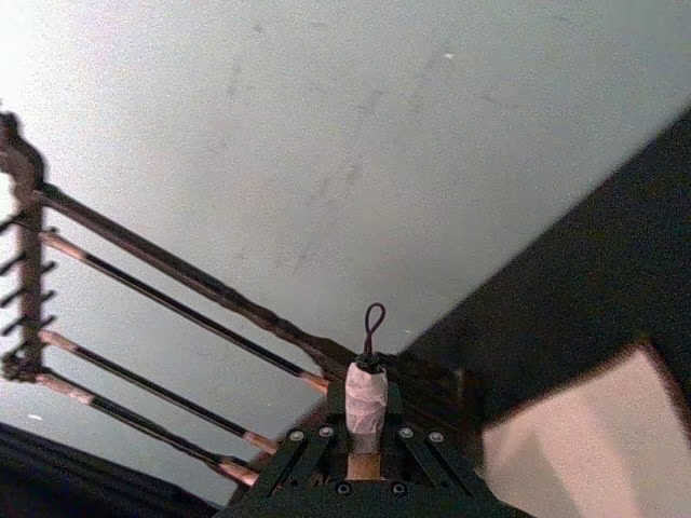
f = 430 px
The depth of the point at (76,295) is 0.578 m.
Looking through the camera, the point at (449,417) is about 0.295 m away.
The picture puts the point at (375,107) at a depth of 0.332 m.
Between the point at (600,284) and the point at (24,51), the one lying at greater depth is the point at (24,51).
From the viewpoint of this photo, the point at (126,48) is 0.341 m away.
